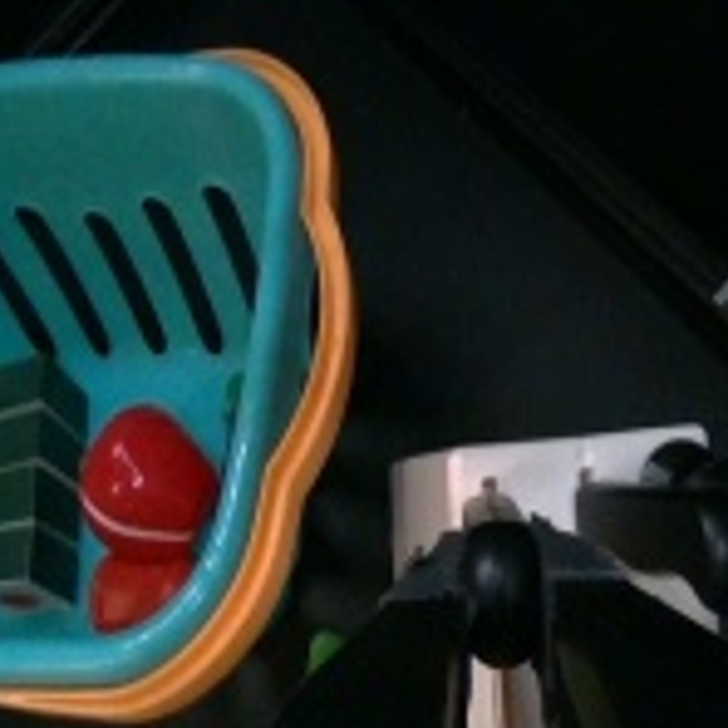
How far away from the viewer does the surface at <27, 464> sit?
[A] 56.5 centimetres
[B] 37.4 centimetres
B
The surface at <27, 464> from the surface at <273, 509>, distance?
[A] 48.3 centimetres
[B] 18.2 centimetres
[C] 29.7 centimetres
B
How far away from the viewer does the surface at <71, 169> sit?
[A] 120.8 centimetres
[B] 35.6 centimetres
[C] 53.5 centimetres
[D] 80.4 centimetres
B
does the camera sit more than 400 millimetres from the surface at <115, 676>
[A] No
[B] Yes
A
